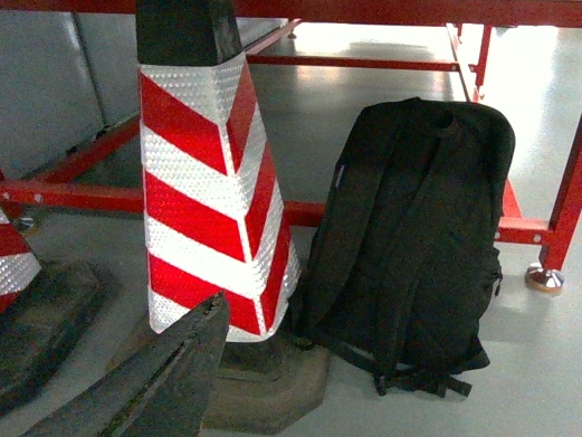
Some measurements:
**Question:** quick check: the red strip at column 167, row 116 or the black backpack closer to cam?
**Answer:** the red strip

